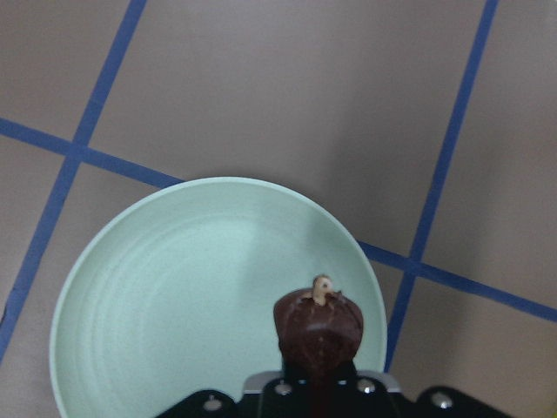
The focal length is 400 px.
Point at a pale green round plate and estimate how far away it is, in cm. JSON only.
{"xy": [163, 317], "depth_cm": 26.4}
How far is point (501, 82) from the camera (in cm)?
32.0
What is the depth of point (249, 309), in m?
0.274
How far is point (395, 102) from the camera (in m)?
0.304
